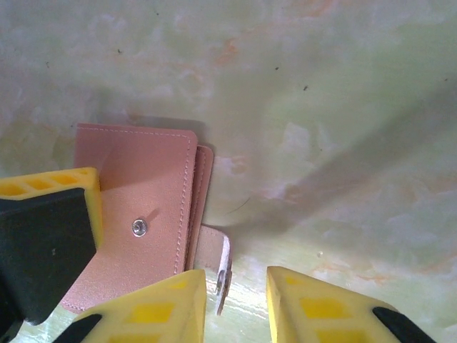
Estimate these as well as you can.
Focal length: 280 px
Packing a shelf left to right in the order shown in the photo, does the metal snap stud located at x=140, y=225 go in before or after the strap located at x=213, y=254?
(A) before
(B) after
A
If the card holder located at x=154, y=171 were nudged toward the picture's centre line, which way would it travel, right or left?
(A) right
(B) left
A
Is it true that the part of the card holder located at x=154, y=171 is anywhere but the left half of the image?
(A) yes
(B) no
B
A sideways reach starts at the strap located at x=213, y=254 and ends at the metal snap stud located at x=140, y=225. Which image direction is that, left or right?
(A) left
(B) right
A
